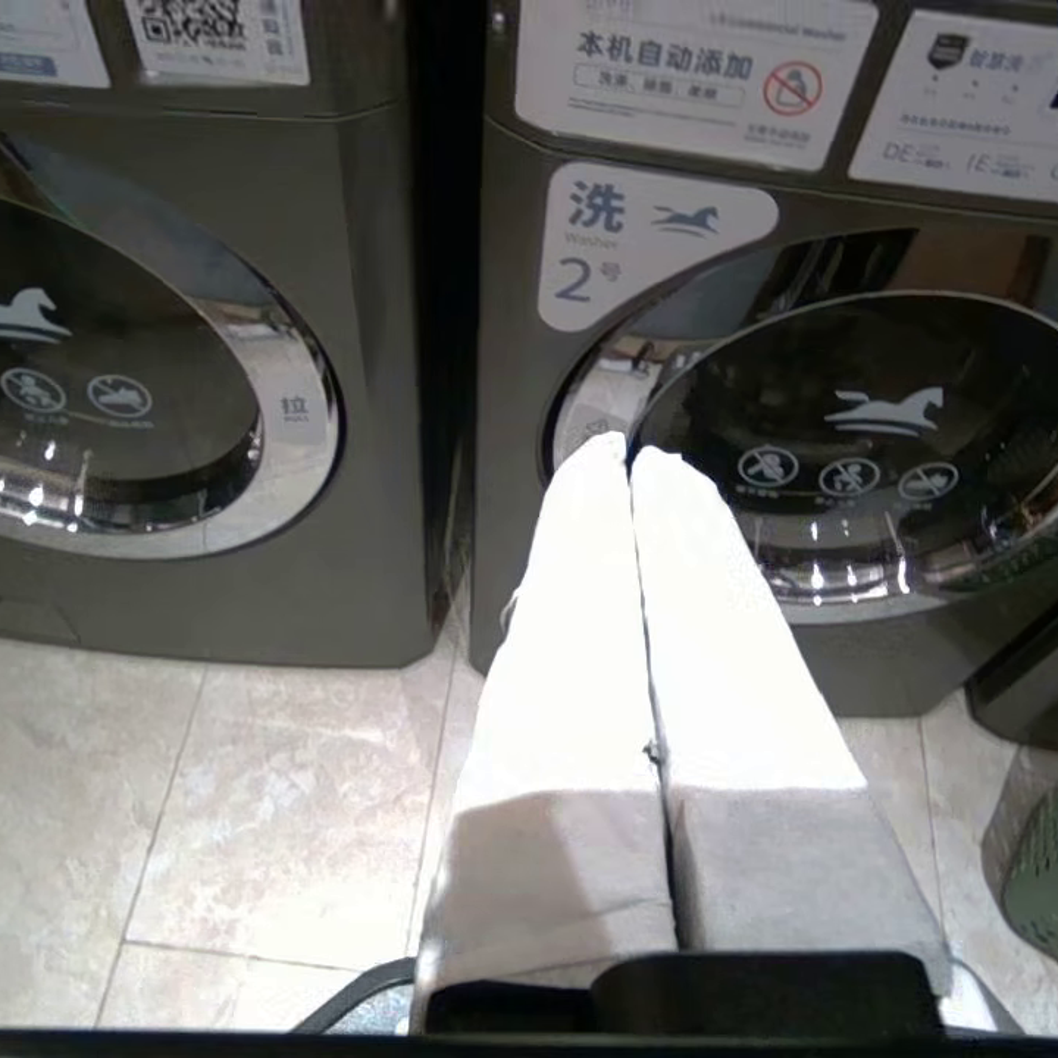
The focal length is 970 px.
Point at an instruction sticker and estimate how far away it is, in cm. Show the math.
Location: (711, 78)
Edge pixels: (516, 85), (851, 85)
Apparent span = 851 − 516 = 335 px
Actual span ≈ 19.3 cm
Depth = focal length × actual span ÷ apparent span = 970 × 19.3 ÷ 335 = 55.9 cm
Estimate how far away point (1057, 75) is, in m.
0.527
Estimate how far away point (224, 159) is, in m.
0.630
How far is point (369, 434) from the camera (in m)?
0.893
